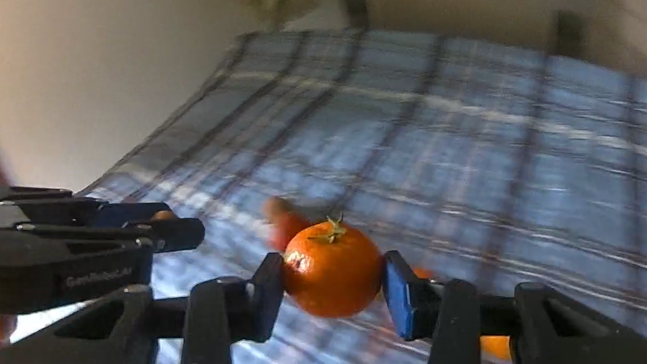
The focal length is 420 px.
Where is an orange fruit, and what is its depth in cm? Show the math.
Pixel: (331, 270)
Endpoints: (333, 220), (333, 317)
Span in the image = 317 - 220 = 97 px
Actual span ≈ 3.2 cm
Depth = focal length * actual span / span in the image = 420 * 3.2 / 97 = 13.9 cm
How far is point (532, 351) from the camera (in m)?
0.061
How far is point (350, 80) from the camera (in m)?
0.496
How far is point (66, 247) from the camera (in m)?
0.135
